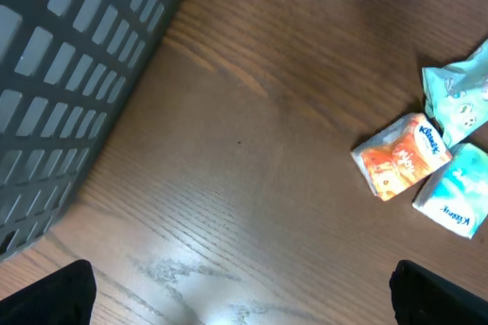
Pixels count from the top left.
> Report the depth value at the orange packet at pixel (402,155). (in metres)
Depth: 0.271 m.
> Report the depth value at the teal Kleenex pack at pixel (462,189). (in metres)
Depth: 0.272 m.
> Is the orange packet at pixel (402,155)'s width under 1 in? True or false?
False.
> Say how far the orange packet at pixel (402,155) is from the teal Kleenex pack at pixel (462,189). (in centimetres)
I'd say 6.3 cm.
